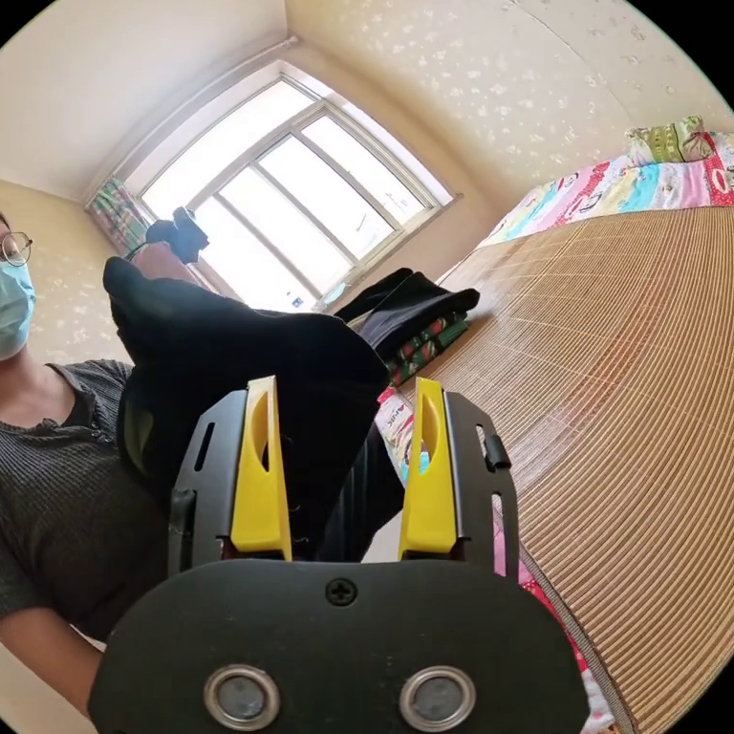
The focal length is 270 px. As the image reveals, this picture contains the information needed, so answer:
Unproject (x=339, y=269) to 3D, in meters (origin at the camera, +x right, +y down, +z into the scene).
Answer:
(-0.219, -0.821, 2.187)

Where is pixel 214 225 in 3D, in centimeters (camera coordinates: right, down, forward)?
(-131.3, -128.7, 195.9)

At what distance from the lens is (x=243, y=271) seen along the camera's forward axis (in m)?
2.068

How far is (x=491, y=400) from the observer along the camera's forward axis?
0.501 m

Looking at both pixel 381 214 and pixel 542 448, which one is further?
pixel 381 214

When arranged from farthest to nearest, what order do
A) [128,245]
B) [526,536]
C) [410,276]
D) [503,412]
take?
1. [128,245]
2. [410,276]
3. [503,412]
4. [526,536]

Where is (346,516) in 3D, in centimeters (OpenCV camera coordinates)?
(-4.4, 35.5, 57.7)

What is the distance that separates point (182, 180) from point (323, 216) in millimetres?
1482

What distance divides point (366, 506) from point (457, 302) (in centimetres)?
64.1

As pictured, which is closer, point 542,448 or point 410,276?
point 542,448

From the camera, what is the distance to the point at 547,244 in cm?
82.7

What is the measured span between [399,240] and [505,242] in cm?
102.7

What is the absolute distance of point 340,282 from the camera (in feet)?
7.090

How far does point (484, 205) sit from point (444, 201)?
34.4cm

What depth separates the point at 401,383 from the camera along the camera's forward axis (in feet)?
2.706

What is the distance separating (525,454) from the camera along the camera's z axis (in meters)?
0.353

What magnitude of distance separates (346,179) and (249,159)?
3.019 feet

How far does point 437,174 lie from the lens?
192.6 cm

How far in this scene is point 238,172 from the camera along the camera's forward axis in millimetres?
1909

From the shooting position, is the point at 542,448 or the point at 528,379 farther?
the point at 528,379

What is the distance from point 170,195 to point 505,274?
284.9 centimetres

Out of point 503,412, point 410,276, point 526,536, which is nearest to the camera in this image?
point 526,536

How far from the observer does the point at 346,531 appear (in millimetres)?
551
